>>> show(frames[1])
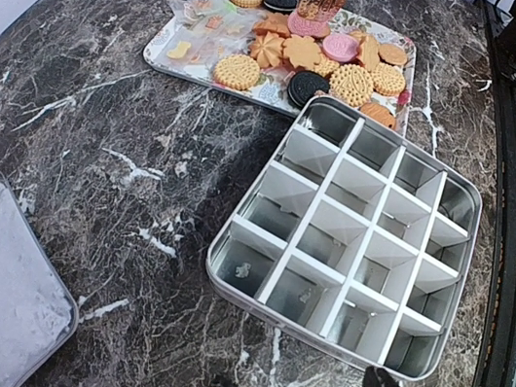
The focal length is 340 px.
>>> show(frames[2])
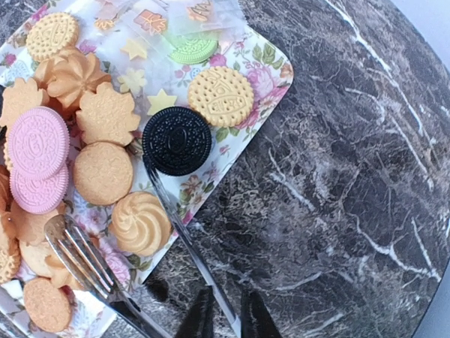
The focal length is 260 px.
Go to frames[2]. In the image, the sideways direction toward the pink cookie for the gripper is left.
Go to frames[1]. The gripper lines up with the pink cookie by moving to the right.
